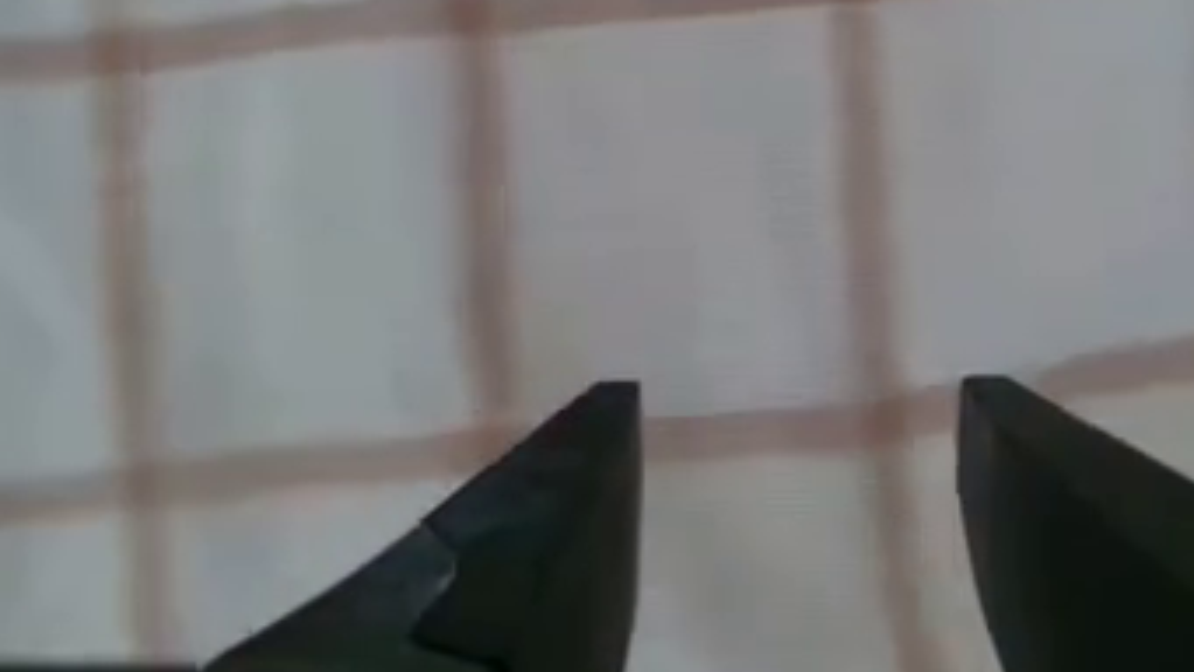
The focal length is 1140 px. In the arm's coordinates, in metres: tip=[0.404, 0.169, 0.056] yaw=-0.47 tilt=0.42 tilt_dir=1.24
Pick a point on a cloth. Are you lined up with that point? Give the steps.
Cloth: pixel (803, 43)
Going straight down, the gripper lands at: (795, 405)
Offset right in the picture ≈ 0.001 m
Offset up in the picture ≈ 0.055 m
Picture right, in the arm's axes = (cos(yaw), sin(yaw)) = (cos(-0.47), sin(-0.47)) = (0.892, -0.453)
Picture up, in the arm's axes = (-sin(yaw), cos(yaw)) = (0.453, 0.892)
Move = offset right × picture right + offset up × picture up = 0.001 × (0.892, -0.453) + 0.055 × (0.453, 0.892) = (0.026, 0.049) m
Target = tip + move = (0.404, 0.169) + (0.026, 0.049) = (0.430, 0.218) m
Distance to move = √(0.026² + 0.049²) = 0.055 m
Lined up (within 0.02 m)? 0.055 ≥ 0.02, so no
